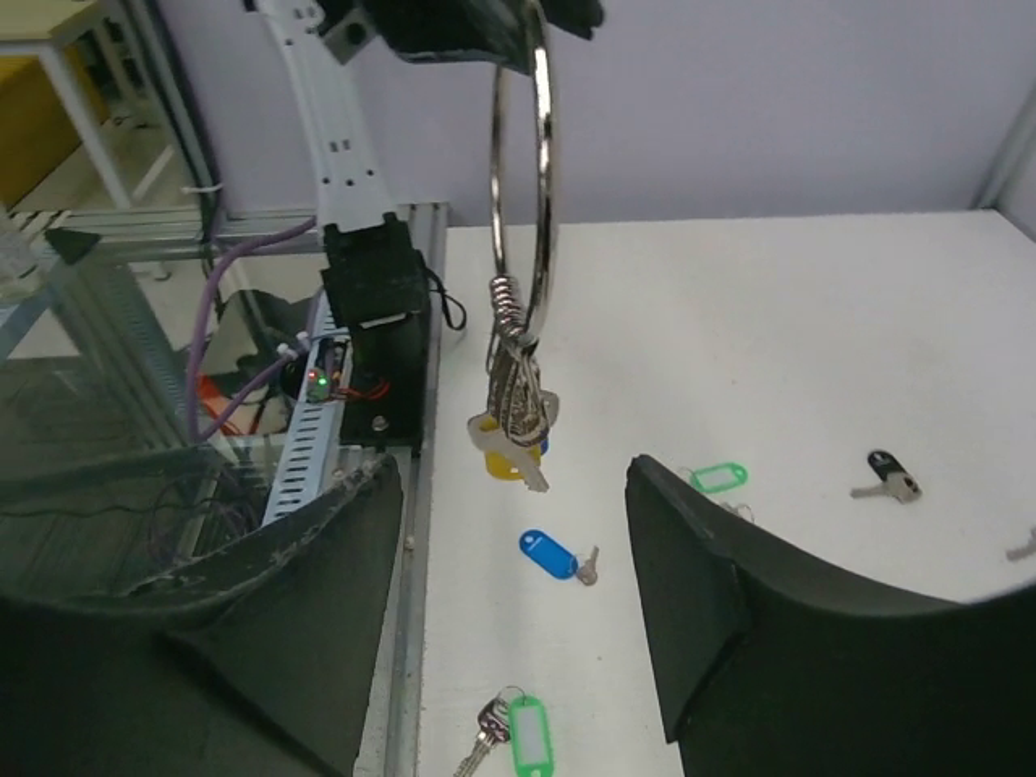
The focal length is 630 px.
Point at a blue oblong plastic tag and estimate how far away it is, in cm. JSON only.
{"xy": [538, 546], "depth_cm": 45.6}
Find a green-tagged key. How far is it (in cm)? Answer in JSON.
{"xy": [526, 716], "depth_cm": 37.6}
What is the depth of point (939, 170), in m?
0.817
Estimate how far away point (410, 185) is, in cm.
80.5
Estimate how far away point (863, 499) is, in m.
0.485
